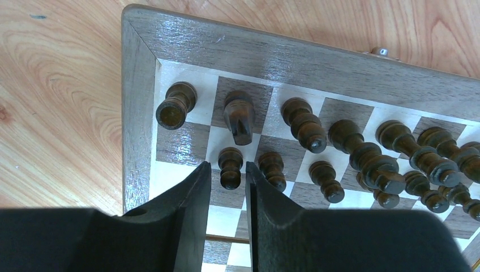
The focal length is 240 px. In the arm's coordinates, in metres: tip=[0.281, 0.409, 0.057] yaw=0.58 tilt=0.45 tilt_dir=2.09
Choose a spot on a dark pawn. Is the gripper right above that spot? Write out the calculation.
Dark pawn: at (230, 158)
Going straight down, the gripper lands at: (228, 166)
Error right in the picture ≈ 0.002 m
Error up in the picture ≈ 0.006 m
Picture right, in the arm's axes = (cos(yaw), sin(yaw)) = (cos(0.58), sin(0.58)) = (0.836, 0.548)
Picture up, in the arm's axes = (-sin(yaw), cos(yaw)) = (-0.548, 0.836)
Move = error right × picture right + error up × picture up = 0.002 × (0.836, 0.548) + 0.006 × (-0.548, 0.836) = (-0.002, 0.006) m
Goal = tip + move = (0.281, 0.409) + (-0.002, 0.006) = (0.279, 0.415) m
Distance to move = √((-0.002)² + 0.006²) = 0.006 m
Lined up (within 0.02 m)? 0.006 < 0.02, so yes
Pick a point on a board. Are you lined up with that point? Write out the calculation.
Board: at (360, 88)
Going straight down, the gripper lands at: (228, 166)
Error right in the picture ≈ 0.075 m
Error up in the picture ≈ 0.048 m
Picture right, in the arm's axes = (cos(yaw), sin(yaw)) = (cos(0.58), sin(0.58)) = (0.836, 0.548)
Picture up, in the arm's axes = (-sin(yaw), cos(yaw)) = (-0.548, 0.836)
Move = error right × picture right + error up × picture up = 0.075 × (0.836, 0.548) + 0.048 × (-0.548, 0.836) = (0.036, 0.081) m
Goal = tip + move = (0.281, 0.409) + (0.036, 0.081) = (0.317, 0.490) m
Distance to move = √(0.036² + 0.081²) = 0.089 m
Lined up (within 0.02 m)? 0.089 ≥ 0.02, so no
